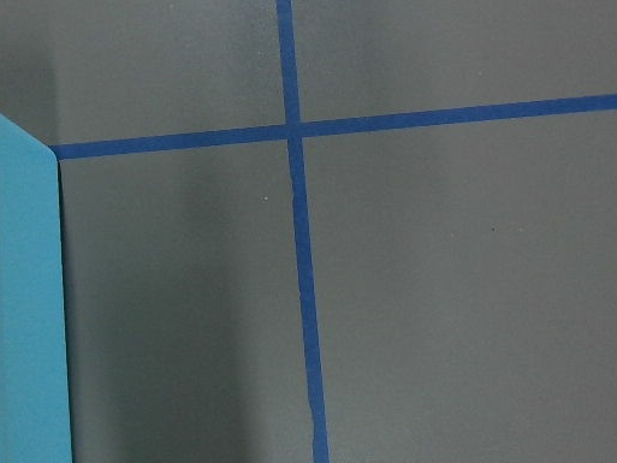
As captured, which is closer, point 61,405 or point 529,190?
point 61,405

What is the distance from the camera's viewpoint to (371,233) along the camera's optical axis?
0.381 m

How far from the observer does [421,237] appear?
1.247ft

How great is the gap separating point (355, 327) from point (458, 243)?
91 mm

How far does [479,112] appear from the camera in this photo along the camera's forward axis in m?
0.385

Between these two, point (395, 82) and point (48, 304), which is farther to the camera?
point (395, 82)

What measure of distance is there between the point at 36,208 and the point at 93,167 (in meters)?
0.058

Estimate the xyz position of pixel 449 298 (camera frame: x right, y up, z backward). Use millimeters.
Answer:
(95, -46, -378)

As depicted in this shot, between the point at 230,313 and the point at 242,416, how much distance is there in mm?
70

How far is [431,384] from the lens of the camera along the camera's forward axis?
0.374 m

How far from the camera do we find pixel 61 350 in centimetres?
36.3

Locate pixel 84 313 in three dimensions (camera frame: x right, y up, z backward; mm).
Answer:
(-153, -56, -378)

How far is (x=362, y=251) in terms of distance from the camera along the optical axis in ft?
1.247

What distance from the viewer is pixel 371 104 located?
1.267 ft

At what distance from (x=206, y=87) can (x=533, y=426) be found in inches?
12.61

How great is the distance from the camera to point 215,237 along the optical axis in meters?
0.381

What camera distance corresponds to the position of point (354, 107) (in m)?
0.386

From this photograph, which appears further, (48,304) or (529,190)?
(529,190)

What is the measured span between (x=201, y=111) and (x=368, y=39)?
0.127 metres

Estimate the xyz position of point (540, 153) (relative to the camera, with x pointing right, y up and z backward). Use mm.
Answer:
(159, 54, -383)

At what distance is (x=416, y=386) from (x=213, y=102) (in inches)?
9.42
